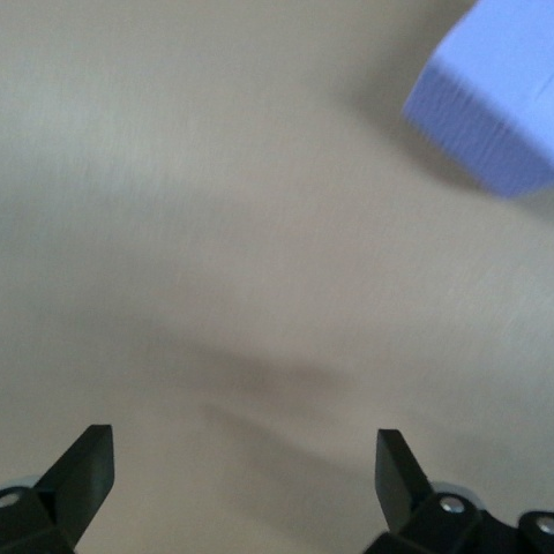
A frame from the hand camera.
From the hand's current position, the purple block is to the right.
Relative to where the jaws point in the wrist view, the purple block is five inches up.
